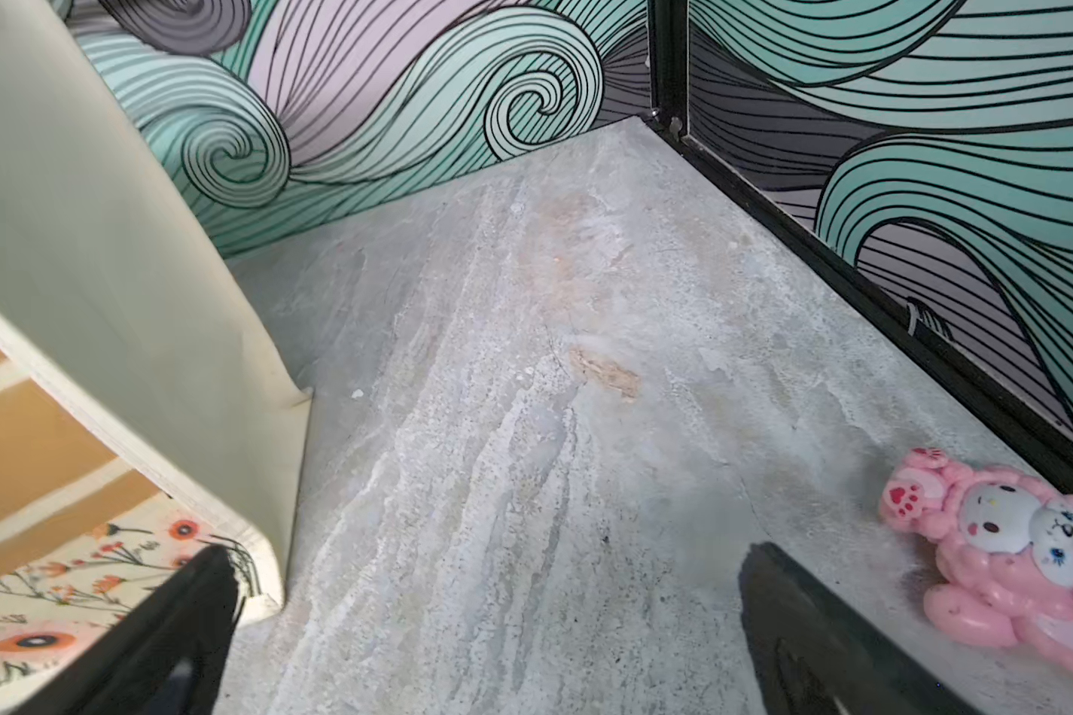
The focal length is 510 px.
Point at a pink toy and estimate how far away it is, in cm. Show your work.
Position in the image: (1025, 566)
Endpoints: (992, 647), (1039, 478)
Size in pixels = √((1039 − 992)² + (647 − 478)²) = 175 px
True size ≈ 6.0 cm
Distance from the camera = focal length × true size / size in pixels = 510 × 6.0 / 175 = 17.5 cm
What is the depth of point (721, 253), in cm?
37.0
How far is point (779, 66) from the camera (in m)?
0.40
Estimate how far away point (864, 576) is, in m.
0.21
